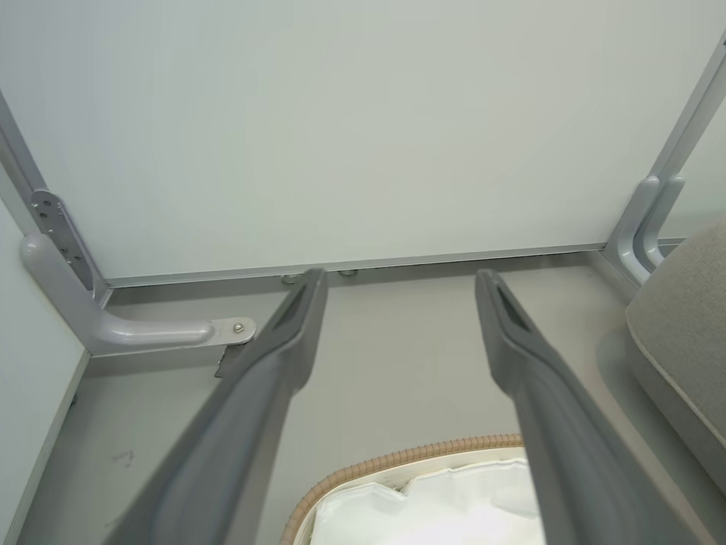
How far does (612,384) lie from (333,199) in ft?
1.778

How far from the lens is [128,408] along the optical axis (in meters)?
0.529

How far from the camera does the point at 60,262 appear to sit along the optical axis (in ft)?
1.374

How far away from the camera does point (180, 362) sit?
584 millimetres

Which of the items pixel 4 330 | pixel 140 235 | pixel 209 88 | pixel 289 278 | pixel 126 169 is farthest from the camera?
pixel 289 278

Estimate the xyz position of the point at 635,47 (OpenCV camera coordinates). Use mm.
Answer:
(385, -319, 472)

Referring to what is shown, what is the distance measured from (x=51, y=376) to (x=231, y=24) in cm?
43.5

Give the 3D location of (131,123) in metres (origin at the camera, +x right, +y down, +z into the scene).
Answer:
(-0.273, -0.177, 0.445)

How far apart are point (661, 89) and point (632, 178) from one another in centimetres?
15.9

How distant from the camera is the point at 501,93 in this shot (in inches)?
19.31

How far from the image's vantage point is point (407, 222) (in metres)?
0.613

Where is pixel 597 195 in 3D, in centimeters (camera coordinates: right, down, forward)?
(43.5, -14.2, 64.6)

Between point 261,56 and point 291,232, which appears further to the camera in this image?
point 291,232

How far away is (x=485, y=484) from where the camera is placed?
380 millimetres

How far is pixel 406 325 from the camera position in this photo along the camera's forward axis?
656 millimetres

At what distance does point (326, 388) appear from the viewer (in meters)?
0.562

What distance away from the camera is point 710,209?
72.4 centimetres

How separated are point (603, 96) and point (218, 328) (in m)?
0.665

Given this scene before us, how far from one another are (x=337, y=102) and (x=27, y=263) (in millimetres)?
383

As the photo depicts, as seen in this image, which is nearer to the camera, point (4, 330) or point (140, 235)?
point (4, 330)

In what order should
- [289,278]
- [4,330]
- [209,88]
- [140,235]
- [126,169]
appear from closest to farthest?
1. [4,330]
2. [209,88]
3. [126,169]
4. [140,235]
5. [289,278]

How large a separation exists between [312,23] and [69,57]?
259 mm

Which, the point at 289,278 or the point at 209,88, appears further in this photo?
the point at 289,278
